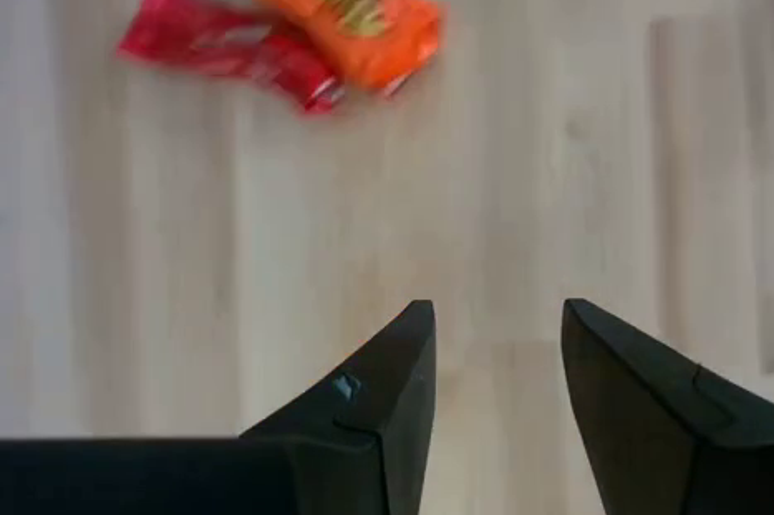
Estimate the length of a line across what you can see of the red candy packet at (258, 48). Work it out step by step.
Real size ≈ 8.1 cm
Opposite edges: (139, 12), (333, 72)
Apparent size = √((333 - 139)² + (72 - 12)²) = 203 px
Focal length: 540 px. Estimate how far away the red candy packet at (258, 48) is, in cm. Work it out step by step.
Depth = focal length · real size / apparent size = 540 · 8.1 / 203 = 21.5 cm
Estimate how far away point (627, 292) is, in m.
0.229
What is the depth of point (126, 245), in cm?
22.4
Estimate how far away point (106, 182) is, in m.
0.224
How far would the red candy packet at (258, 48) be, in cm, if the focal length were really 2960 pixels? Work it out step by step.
Depth = focal length · real size / apparent size = 2960 · 8.1 / 203 = 118.1 cm
